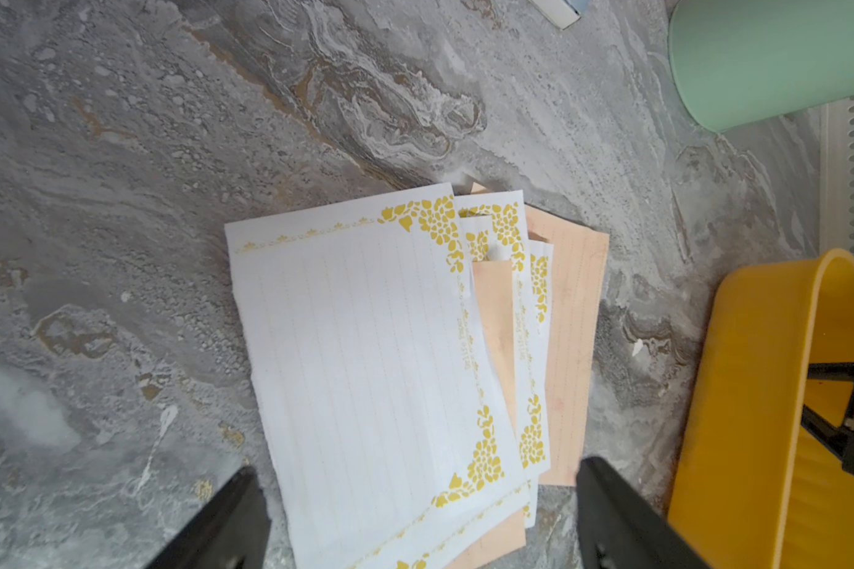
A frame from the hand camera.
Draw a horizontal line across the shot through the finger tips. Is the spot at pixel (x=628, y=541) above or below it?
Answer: In the shot, the spot at pixel (x=628, y=541) is below the finger tips.
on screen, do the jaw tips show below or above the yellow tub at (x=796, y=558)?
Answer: In the photo, the jaw tips are above the yellow tub at (x=796, y=558).
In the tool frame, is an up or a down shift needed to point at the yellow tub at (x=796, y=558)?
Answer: It's down in the gripper's frame.
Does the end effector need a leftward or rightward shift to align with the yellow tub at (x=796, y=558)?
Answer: My answer: right.
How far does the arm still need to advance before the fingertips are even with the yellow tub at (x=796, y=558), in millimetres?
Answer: About 110 mm, forward only.
